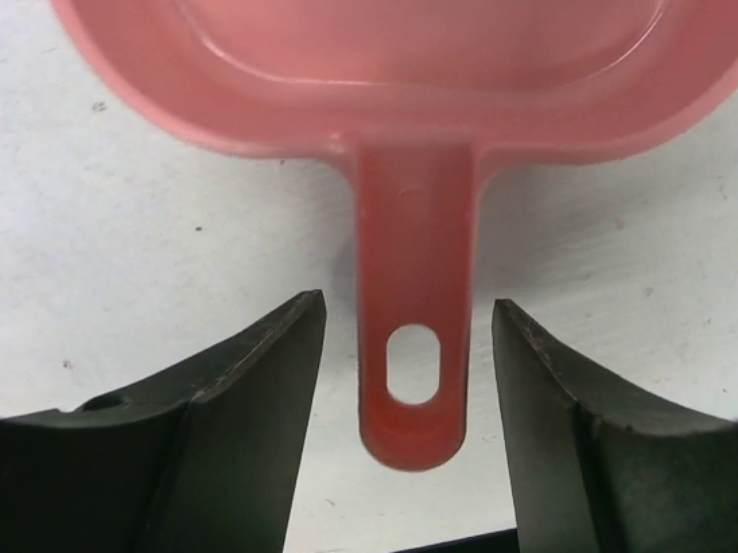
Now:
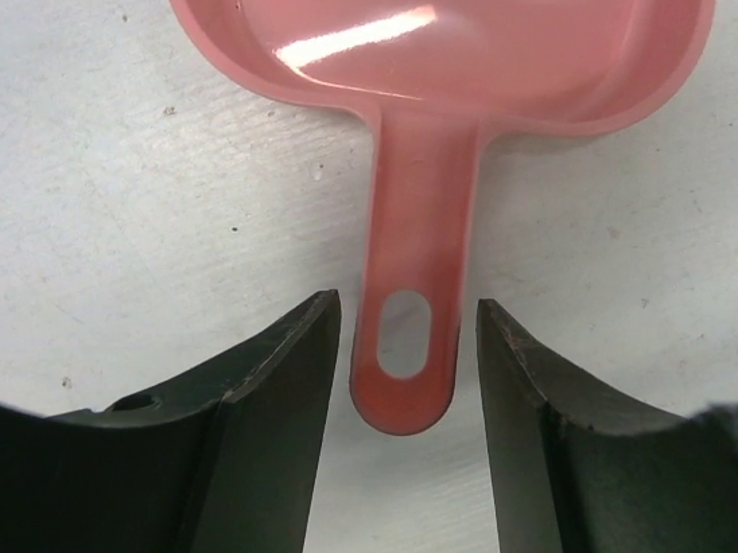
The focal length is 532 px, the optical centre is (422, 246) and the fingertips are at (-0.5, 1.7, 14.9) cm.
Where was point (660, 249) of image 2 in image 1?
[673, 239]
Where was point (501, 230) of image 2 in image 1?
[491, 224]
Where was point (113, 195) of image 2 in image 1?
[63, 198]
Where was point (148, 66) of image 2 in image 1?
[61, 54]
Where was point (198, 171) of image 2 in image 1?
[147, 170]
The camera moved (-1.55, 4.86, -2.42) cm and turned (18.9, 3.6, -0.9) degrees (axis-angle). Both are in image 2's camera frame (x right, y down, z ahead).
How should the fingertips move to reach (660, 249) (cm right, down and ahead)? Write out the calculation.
Match in image 1: (673, 239)
Lens distortion: small
Corrected for the turn = (673, 239) rotated by (-18.9, -3.6, 0.9) degrees = (644, 422)
Shift in y = 422 − 249 = 173 px
Pixels from centre = 422 − 246 = 176 px
Depth = (focal length × move down − pixels from centre × move ahead) ÷ shift = (532 × 4.86 − 176 × (-2.42)) ÷ 173 = (2585.52 − (-425.92)) ÷ 173 = 3011.44 ÷ 173 = 17.4 cm
Right of the camera = (x − centre x) × depth ÷ focal length = (660 − 422) × 17.4 ÷ 532 = 7.8 cm
Down from the camera = (y − centre y) × depth ÷ focal length = (249 − 246) × 17.4 ÷ 532 = 0.1 cm
Offset = (right, down, depth) − fingertips = (7.8, 0.1, 17.4) − (-0.5, 1.7, 14.9) = (8.3, -1.6, 2.5) cm
Would closing now pinch that exact spot? no
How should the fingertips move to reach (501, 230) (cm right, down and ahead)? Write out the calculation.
Match in image 1: (491, 224)
Lens distortion: small
Corrected for the turn = (491, 224) rotated by (-18.9, -3.6, 0.9) degrees = (458, 404)
Shift in y = 404 − 230 = 174 px
Pixels from centre = 404 − 246 = 158 px
Depth = (focal length × move down − pixels from centre × move ahead) ÷ shift = (532 × 4.86 − 158 × (-2.42)) ÷ 174 = (2585.52 − (-382.36)) ÷ 174 = 2967.88 ÷ 174 = 17.1 cm
Right of the camera = (x − centre x) × depth ÷ focal length = (501 − 422) × 17.1 ÷ 532 = 2.5 cm
Down from the camera = (y − centre y) × depth ÷ focal length = (230 − 246) × 17.1 ÷ 532 = -0.5 cm
Offset = (right, down, depth) − fingertips = (2.5, -0.5, 17.1) − (-0.5, 1.7, 14.9) = (3.0, -2.2, 2.2) cm
Would closing now pinch that exact spot? no
